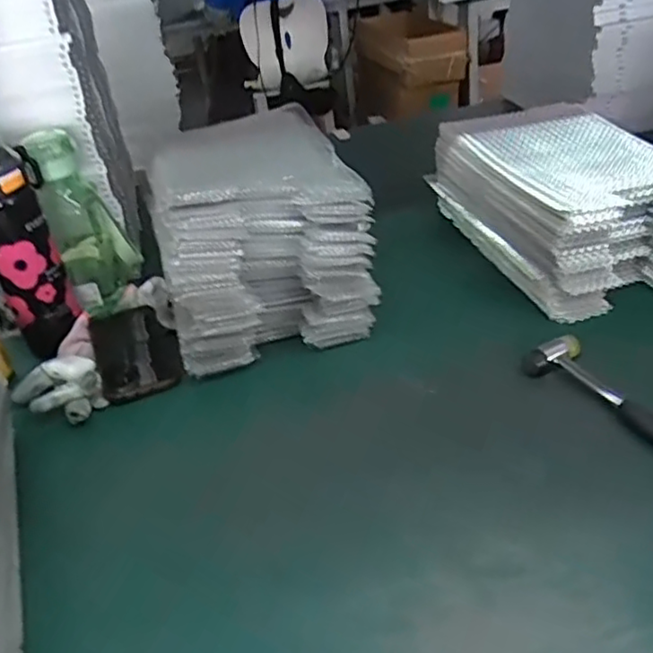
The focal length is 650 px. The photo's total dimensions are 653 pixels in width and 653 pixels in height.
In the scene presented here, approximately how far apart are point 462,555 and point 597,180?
1.432 ft

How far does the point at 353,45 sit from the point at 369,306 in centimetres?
200.5

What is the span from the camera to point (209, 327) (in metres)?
0.654

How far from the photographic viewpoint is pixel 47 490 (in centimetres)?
60.0

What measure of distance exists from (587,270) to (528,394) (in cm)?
16.1

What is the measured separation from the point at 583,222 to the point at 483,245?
0.201 metres

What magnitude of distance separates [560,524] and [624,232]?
0.366 metres

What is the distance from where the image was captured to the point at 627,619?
443 mm

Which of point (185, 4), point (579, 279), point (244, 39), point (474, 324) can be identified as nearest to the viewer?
point (579, 279)

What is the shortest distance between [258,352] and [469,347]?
0.773 feet

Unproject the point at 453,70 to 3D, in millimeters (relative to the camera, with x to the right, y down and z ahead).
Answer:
(425, -858, 2177)

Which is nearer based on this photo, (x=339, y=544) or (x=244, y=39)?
(x=339, y=544)

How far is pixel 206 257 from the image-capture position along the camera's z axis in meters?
0.620

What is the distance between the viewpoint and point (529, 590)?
466 millimetres

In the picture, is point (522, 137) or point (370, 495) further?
point (522, 137)

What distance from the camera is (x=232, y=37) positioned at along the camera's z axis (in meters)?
2.248

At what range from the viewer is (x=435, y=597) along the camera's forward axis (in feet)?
1.567

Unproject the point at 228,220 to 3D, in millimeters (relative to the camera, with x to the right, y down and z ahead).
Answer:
(-94, -101, 619)

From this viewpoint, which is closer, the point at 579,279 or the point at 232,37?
the point at 579,279

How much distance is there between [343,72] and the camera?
8.418 ft

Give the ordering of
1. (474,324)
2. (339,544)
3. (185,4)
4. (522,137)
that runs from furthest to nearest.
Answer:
1. (185,4)
2. (522,137)
3. (474,324)
4. (339,544)

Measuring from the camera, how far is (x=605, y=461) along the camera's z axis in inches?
21.85

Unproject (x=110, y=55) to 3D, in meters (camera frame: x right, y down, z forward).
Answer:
(-0.732, -0.920, 2.202)
